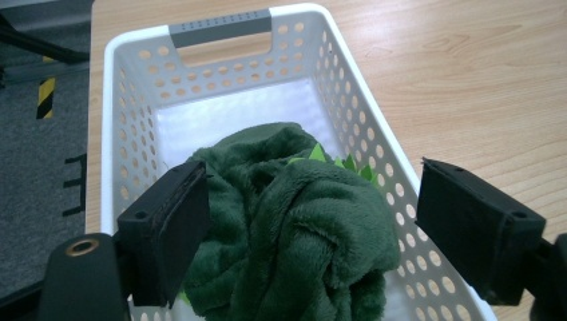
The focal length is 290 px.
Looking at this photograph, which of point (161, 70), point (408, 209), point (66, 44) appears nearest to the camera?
point (408, 209)

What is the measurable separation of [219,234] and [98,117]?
18.5 centimetres

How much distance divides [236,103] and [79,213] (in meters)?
0.81

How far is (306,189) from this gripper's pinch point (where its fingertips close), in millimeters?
31

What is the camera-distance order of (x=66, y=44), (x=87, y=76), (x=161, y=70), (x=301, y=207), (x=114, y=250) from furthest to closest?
1. (x=66, y=44)
2. (x=87, y=76)
3. (x=161, y=70)
4. (x=301, y=207)
5. (x=114, y=250)

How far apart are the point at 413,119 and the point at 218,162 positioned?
18.8 cm

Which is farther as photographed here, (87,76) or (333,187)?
(87,76)

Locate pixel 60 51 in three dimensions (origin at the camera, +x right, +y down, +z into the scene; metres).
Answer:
(-0.800, -0.392, 1.033)

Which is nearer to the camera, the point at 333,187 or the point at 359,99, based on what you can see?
the point at 333,187

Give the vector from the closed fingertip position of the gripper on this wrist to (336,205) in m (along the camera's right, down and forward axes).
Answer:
(0.013, 0.012, 0.013)

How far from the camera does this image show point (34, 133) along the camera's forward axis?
96.0 cm

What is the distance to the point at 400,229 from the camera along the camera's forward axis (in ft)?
0.61

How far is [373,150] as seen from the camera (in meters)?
0.20

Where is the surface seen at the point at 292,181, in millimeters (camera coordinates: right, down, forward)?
(4, 10, 143)

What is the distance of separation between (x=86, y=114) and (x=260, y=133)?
3.350 ft

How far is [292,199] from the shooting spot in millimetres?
143

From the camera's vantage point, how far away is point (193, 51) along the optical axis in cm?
30.4

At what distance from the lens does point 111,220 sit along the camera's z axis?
0.15m

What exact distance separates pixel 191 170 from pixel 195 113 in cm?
19.7

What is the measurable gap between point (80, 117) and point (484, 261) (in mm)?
1197

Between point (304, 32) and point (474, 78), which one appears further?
point (474, 78)

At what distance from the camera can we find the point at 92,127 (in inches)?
10.49

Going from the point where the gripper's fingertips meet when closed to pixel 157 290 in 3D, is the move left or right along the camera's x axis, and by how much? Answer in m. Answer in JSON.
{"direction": "left", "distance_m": 0.039}

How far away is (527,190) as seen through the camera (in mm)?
244

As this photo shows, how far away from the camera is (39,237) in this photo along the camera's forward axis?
2.651 ft

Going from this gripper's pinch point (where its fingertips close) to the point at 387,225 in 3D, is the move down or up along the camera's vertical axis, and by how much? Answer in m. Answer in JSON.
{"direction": "down", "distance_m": 0.024}

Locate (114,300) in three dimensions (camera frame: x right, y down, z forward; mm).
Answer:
(-28, 23, 48)
